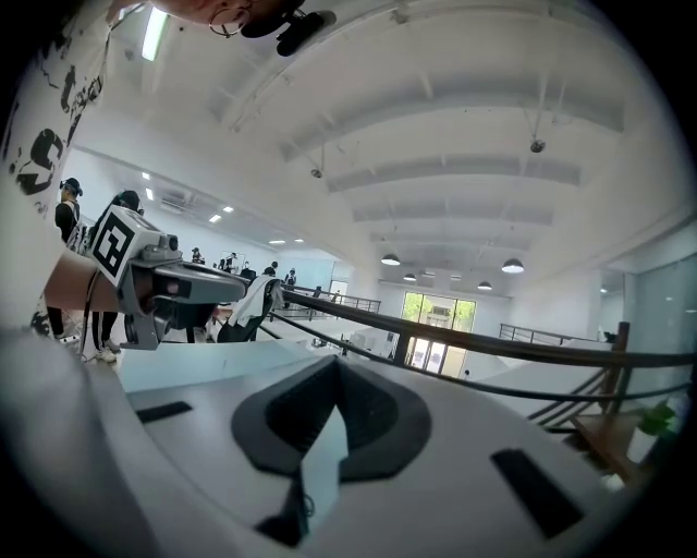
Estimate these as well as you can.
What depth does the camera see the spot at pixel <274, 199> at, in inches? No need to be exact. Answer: 120in or so.
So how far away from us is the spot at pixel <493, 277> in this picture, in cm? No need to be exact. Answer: Somewhere near 464cm.
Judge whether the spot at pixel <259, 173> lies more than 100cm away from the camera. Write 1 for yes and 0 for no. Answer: 1
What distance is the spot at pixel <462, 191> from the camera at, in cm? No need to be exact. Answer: Estimated at 297cm.
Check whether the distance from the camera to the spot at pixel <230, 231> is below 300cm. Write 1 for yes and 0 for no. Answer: 0
